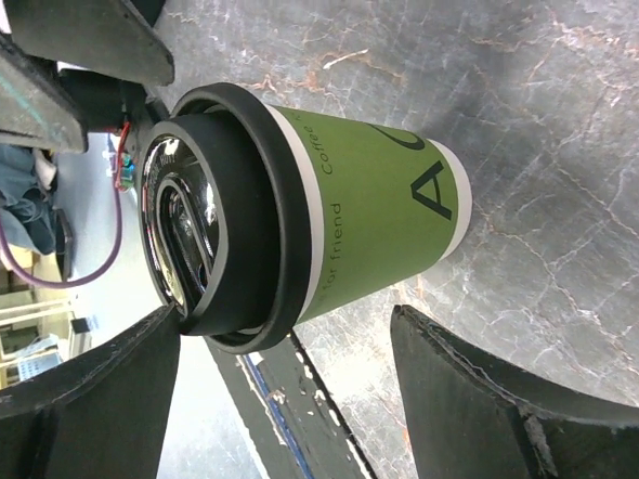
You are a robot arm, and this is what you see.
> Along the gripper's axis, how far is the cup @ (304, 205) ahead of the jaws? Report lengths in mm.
10 mm
